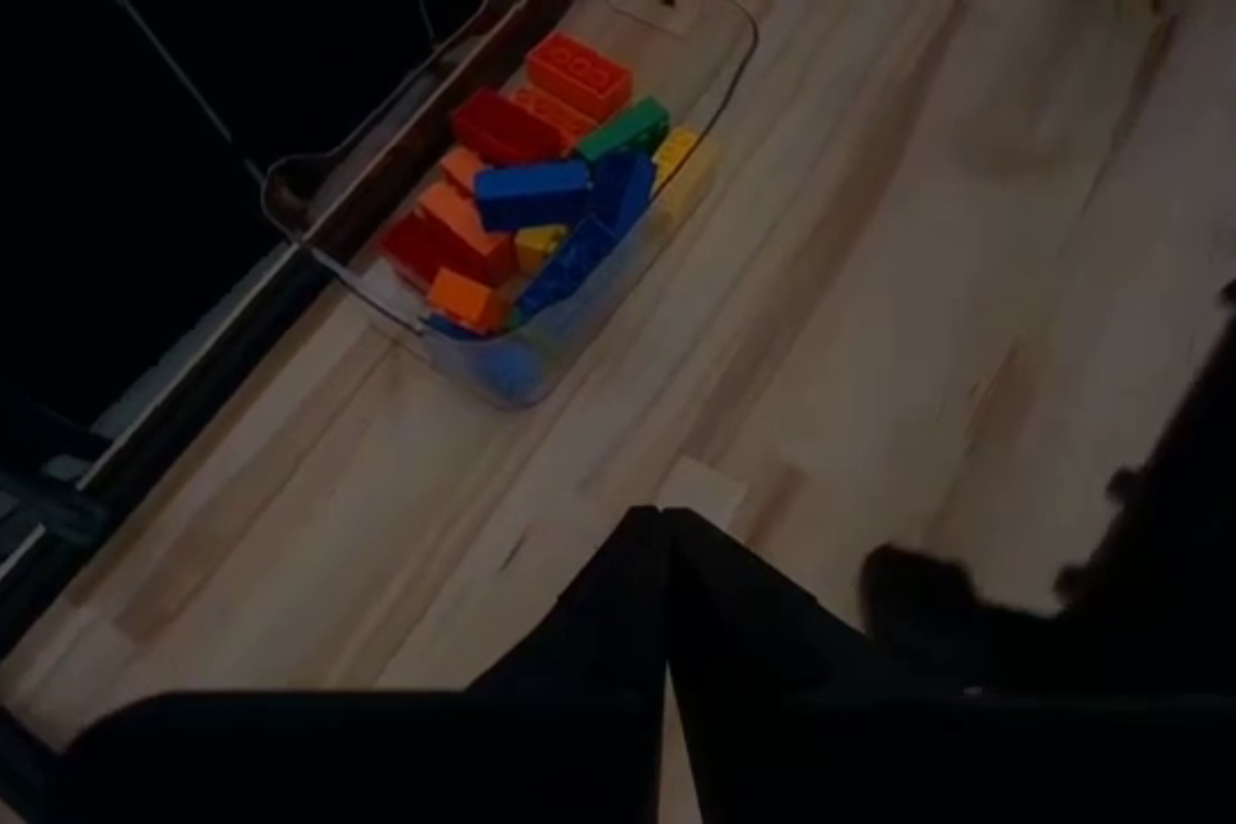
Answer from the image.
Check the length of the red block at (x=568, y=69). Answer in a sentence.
Taking its longest dimension, the red block at (x=568, y=69) measures about 7.7 centimetres.
